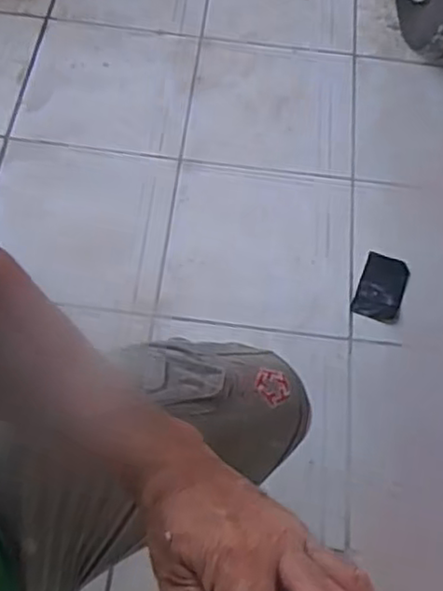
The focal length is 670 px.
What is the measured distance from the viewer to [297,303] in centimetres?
104.2

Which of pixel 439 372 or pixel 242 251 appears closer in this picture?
pixel 439 372

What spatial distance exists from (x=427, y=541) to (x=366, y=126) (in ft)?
2.315

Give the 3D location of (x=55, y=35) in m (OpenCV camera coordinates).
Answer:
(-0.325, -0.511, 1.294)

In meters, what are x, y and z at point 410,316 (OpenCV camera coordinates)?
(0.291, 0.031, 1.028)

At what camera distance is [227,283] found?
1059 mm

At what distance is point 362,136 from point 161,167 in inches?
14.51

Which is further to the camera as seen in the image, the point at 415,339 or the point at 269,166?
the point at 269,166

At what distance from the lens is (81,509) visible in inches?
23.22

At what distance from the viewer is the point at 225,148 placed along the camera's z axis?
1184 mm

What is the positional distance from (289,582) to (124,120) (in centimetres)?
99.4

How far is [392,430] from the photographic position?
98.3 centimetres

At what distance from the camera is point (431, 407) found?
0.976 m

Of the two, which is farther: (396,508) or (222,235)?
(222,235)

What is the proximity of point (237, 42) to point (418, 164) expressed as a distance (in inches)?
17.25

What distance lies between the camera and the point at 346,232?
43.79 inches

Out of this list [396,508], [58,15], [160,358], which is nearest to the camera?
[160,358]

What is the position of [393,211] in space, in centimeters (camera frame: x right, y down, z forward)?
(29.2, -14.3, 113.0)

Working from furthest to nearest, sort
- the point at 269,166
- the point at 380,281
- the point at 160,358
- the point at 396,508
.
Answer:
the point at 269,166
the point at 380,281
the point at 396,508
the point at 160,358

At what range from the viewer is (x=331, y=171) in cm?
117.5

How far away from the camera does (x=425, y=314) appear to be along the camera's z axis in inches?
40.36

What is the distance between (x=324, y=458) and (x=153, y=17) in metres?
0.925

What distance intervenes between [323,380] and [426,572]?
29.3cm
